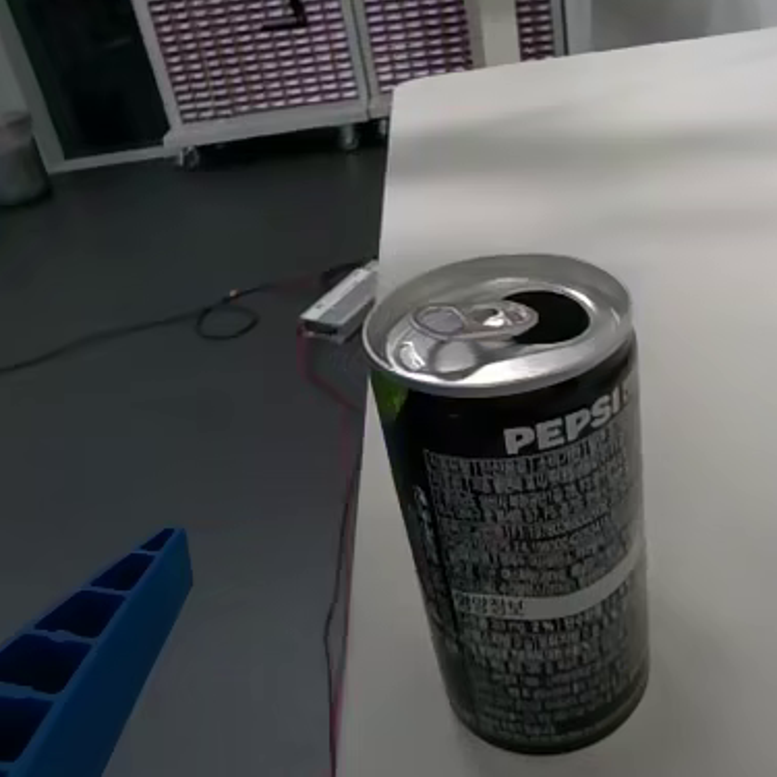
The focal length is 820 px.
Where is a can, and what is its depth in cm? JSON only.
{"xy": [510, 425], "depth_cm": 13.8}
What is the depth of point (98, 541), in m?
1.478
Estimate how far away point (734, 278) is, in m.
0.373
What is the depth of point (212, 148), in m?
3.764
